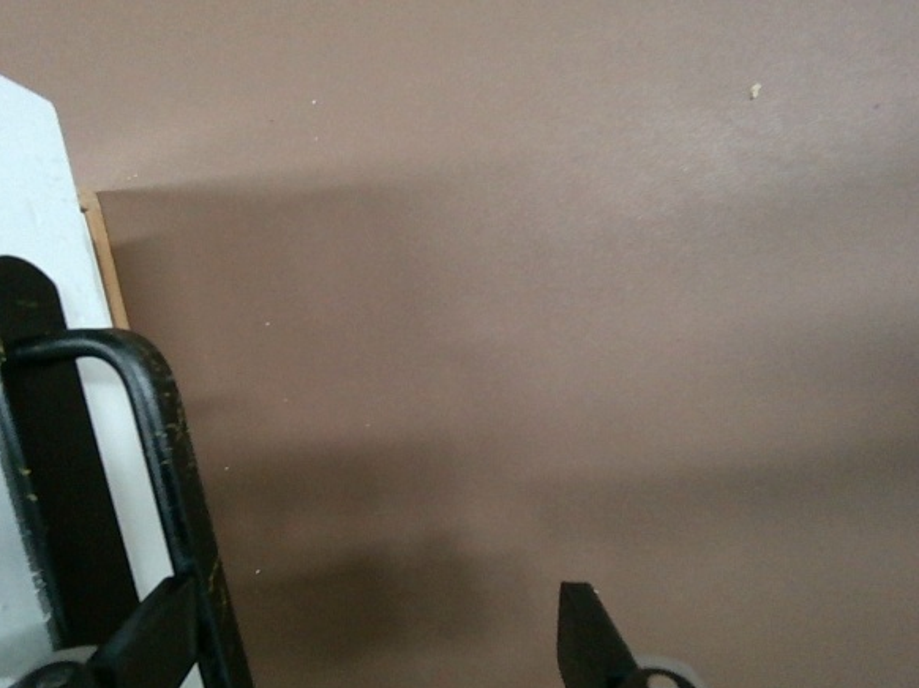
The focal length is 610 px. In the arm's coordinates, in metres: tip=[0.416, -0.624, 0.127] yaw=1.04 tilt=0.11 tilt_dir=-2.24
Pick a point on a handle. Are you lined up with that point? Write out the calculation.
Handle: at (160, 426)
Going straight down, the gripper lands at: (427, 492)
Gap right in the picture ~ -0.045 m
Gap up in the picture ~ 0.055 m
Picture right, in the arm's axes = (cos(yaw), sin(yaw)) = (cos(1.04), sin(1.04)) = (0.506, 0.862)
Picture up, in the arm's axes = (-sin(yaw), cos(yaw)) = (-0.862, 0.506)
Move = gap right * picture right + gap up * picture up = -0.045 * (0.506, 0.862) + 0.055 * (-0.862, 0.506) = (-0.070, -0.011) m
Goal = tip + move = (0.416, -0.624) + (-0.070, -0.011) = (0.346, -0.635) m
Length of the move = sqrt((-0.070)**2 + (-0.011)**2) = 0.071 m
Lined up (within 0.02 m)? 0.071 >= 0.02, so no
